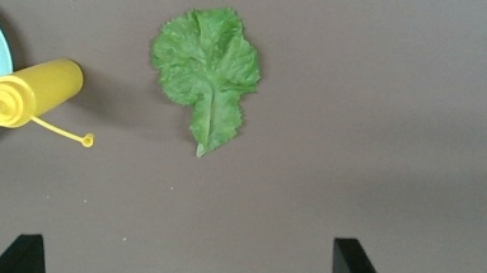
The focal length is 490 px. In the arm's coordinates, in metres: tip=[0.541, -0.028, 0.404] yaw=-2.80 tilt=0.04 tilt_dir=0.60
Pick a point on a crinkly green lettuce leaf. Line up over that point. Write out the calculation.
Crinkly green lettuce leaf: at (207, 71)
Where the gripper would land: (225, 80)
Error right in the image ≈ -0.019 m
Error up in the image ≈ 0.010 m
Image right, in the arm's axes = (cos(yaw), sin(yaw)) = (cos(-2.80), sin(-2.80)) = (-0.942, -0.335)
Image up, in the arm's axes = (-sin(yaw), cos(yaw)) = (0.335, -0.942)
Move = error right × image right + error up × image up = -0.019 × (-0.942, -0.335) + 0.010 × (0.335, -0.942) = (0.021, -0.003) m
Goal = tip + move = (0.541, -0.028) + (0.021, -0.003) = (0.562, -0.031) m
Length of the move = √(0.021² + (-0.003)²) = 0.021 m
Lined up before the move (within 0.02 m)? 0.021 ≥ 0.02, so no
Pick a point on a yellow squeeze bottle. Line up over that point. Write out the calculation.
Yellow squeeze bottle: at (34, 92)
Where the gripper would land: (225, 80)
Error right in the image ≈ -0.170 m
Error up in the image ≈ 0.007 m, after correcting for the viewing angle (in raw pixels, the point is below the landing spot)
Image right, in the arm's axes = (cos(yaw), sin(yaw)) = (cos(-2.80), sin(-2.80)) = (-0.942, -0.335)
Image up, in the arm's axes = (-sin(yaw), cos(yaw)) = (0.335, -0.942)
Move = error right × image right + error up × image up = -0.170 × (-0.942, -0.335) + 0.007 × (0.335, -0.942) = (0.162, 0.050) m
Goal = tip + move = (0.541, -0.028) + (0.162, 0.050) = (0.703, 0.022) m
Length of the move = √(0.162² + 0.050²) = 0.170 m
Lined up before the move (within 0.02 m)? 0.170 ≥ 0.02, so no
